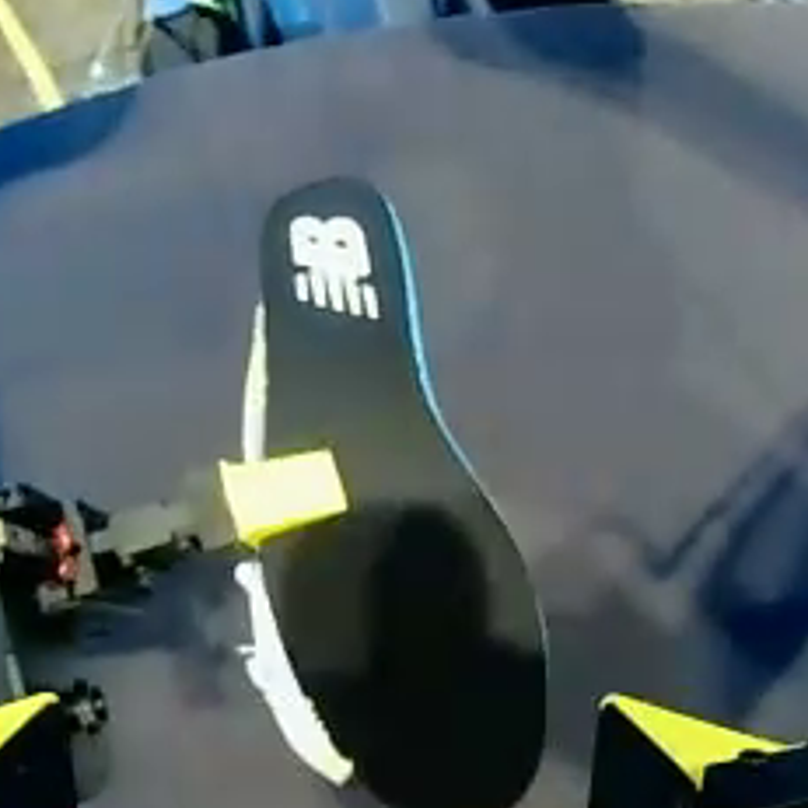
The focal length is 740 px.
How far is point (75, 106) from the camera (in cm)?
59.7
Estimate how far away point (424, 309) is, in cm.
49.9
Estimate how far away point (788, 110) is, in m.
0.483
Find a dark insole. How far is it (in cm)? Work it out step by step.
Position in the image: (404, 606)
Edges: (264, 551), (471, 475)
Apparent size = sqrt((471 - 264)^2 + (551 - 475)^2) = 221 px
Physical size: about 7.5 cm
Depth = focal length * physical size / apparent size = 740 * 7.5 / 221 = 25.1 cm
